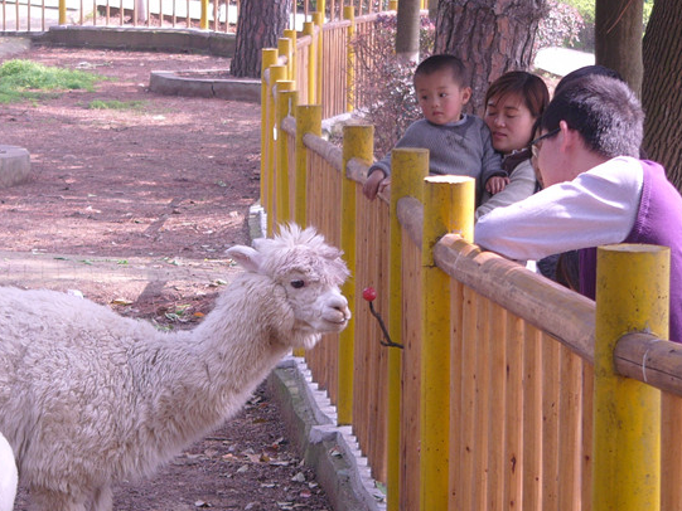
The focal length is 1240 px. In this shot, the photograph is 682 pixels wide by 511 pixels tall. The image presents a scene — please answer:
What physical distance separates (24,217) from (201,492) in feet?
20.7

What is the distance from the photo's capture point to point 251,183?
13.7m

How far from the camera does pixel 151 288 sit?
8.21 meters

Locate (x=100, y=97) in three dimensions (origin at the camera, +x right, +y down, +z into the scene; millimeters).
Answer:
(-4056, -2667, 20748)

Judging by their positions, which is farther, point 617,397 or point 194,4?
point 194,4

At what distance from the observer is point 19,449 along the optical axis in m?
4.23

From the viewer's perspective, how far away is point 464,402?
2.86m

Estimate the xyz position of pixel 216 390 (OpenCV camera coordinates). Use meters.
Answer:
(-0.45, 0.48, 4.40)

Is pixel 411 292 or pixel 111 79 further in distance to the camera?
pixel 111 79

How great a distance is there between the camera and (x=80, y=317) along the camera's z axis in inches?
178

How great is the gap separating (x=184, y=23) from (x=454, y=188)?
28.5 meters

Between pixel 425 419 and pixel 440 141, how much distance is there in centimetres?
207

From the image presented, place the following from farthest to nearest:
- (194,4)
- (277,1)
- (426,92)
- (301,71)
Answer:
(194,4), (277,1), (301,71), (426,92)

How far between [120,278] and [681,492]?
6786 mm

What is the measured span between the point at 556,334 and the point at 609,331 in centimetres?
30

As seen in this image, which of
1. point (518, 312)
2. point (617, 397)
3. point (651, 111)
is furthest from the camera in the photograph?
point (651, 111)

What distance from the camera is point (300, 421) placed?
6.06 meters

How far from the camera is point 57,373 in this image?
4.25 m

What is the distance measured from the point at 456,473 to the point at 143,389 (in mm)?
1664

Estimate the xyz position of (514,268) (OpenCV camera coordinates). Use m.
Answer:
(0.35, 0.03, 2.50)

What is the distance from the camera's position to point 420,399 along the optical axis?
3440 millimetres

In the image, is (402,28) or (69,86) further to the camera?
(69,86)

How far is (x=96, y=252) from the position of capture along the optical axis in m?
10.1
